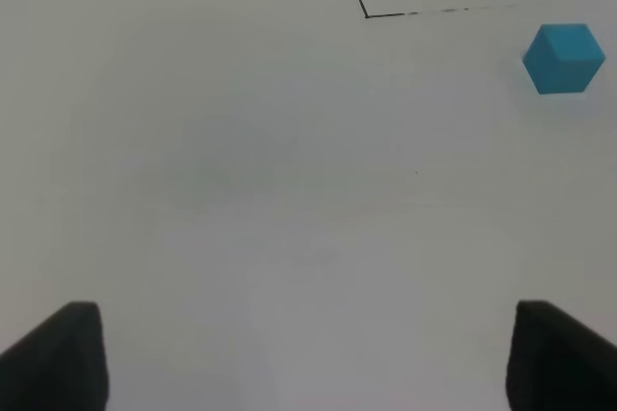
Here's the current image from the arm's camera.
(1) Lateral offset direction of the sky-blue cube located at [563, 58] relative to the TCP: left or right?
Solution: I'd say right.
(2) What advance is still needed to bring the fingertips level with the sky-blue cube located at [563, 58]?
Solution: Roughly 37.1 centimetres ahead of the tips.
